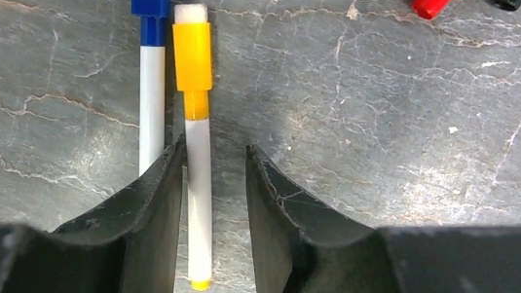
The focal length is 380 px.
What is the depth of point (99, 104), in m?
0.151
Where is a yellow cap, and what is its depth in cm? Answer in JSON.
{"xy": [197, 284], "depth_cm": 15.6}
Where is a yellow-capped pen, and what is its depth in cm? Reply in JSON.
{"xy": [191, 28], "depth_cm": 13.1}
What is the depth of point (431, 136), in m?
0.148
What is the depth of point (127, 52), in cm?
14.6
